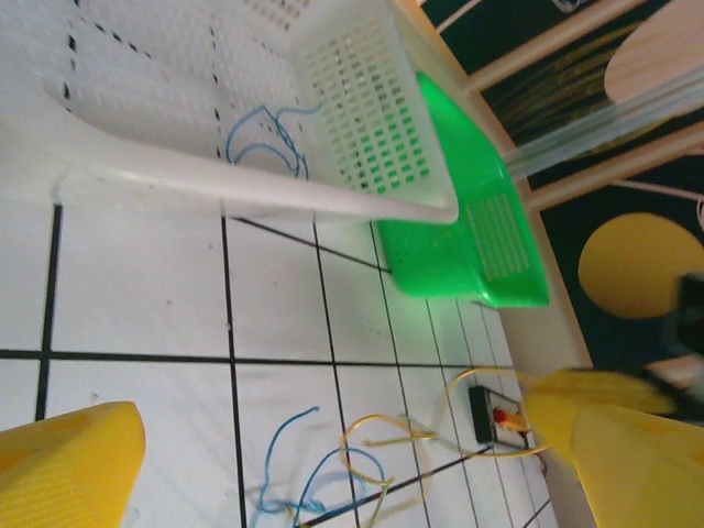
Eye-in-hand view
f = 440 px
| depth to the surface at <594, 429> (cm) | 8.7 |
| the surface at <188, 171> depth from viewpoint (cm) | 14.0 |
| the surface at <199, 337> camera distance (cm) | 24.7 |
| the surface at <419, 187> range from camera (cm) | 38.6 |
